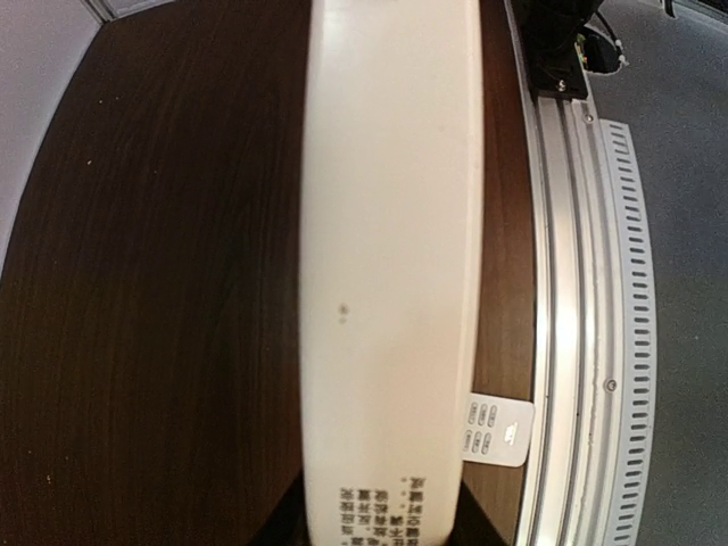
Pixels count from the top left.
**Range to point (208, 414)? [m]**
0.317 m

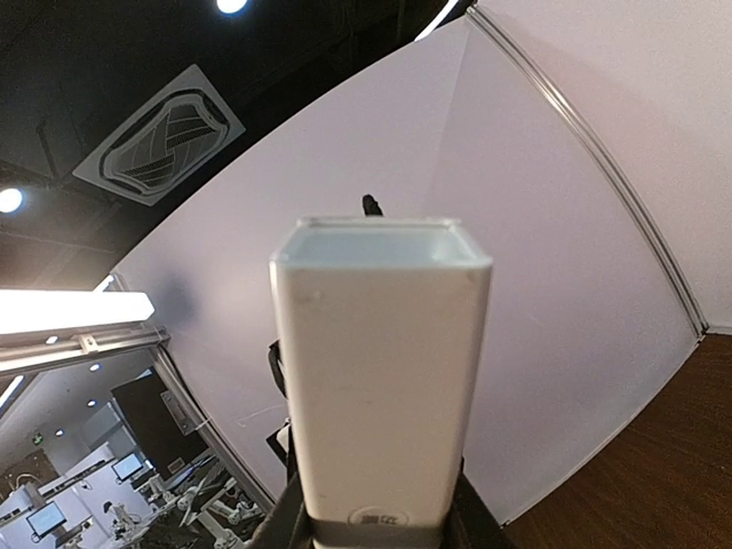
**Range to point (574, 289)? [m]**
0.721 m

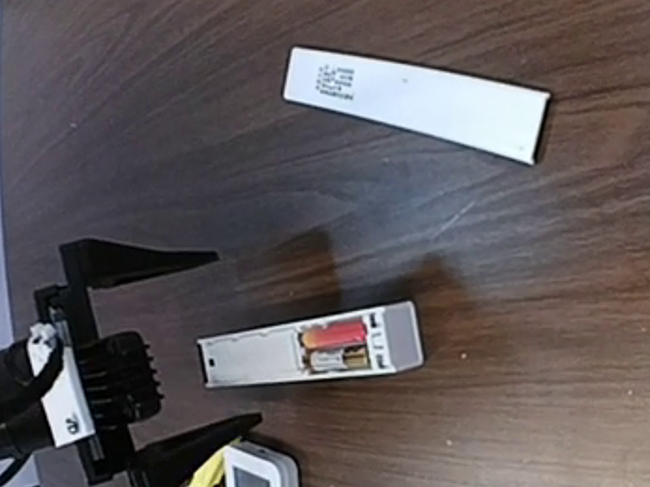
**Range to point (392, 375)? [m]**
0.299 m

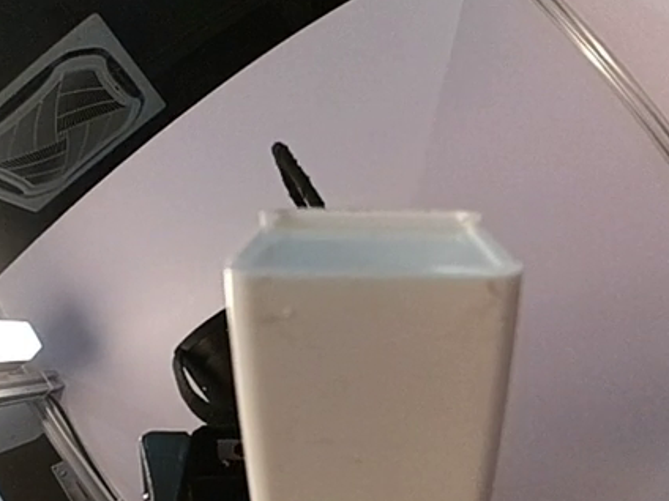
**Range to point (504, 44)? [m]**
0.779 m

